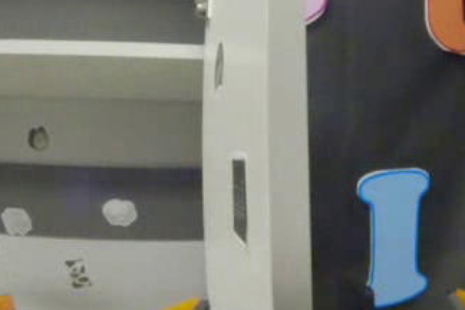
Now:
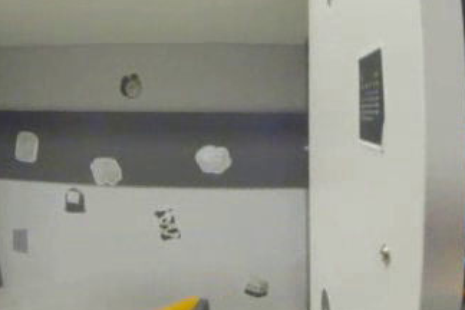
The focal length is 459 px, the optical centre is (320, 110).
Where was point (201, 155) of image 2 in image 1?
[108, 208]
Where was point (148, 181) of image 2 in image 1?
[57, 232]
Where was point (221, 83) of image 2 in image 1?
[125, 137]
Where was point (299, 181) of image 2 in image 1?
[199, 237]
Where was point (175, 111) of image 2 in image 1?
[82, 165]
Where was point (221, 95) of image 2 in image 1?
[125, 148]
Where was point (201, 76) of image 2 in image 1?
[106, 129]
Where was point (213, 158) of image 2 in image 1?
[119, 211]
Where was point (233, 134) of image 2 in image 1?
[138, 188]
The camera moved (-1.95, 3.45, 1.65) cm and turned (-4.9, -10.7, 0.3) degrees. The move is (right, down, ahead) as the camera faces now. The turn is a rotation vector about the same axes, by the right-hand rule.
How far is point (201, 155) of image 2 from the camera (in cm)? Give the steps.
Match in image 1: (108, 208)
Lens distortion: too large to triangulate
Depth ≈ 66.4 cm
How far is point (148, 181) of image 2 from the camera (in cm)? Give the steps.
Match in image 1: (57, 232)
Lens distortion: too large to triangulate
Depth ≈ 65.1 cm
